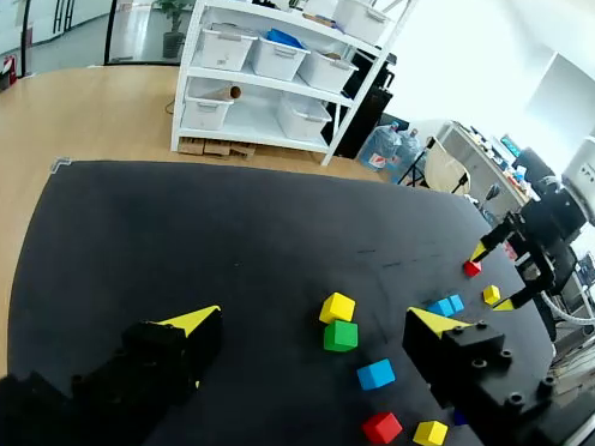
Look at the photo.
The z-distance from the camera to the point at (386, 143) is 1.98 m.
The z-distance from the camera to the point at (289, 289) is 0.31 m.
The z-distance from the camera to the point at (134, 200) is 0.31 m.
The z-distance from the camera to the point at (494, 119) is 2.30 m.
